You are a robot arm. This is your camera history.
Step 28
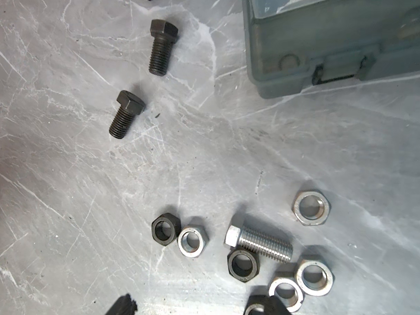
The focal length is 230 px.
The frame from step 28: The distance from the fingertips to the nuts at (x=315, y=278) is 4.8 inches.
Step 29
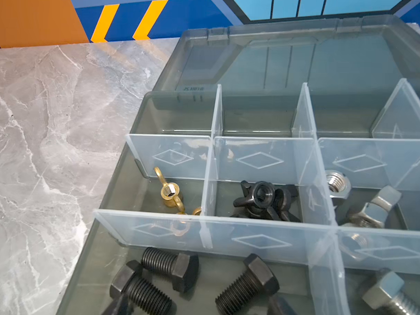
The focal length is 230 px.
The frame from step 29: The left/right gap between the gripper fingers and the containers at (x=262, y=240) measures 1.6 inches right.
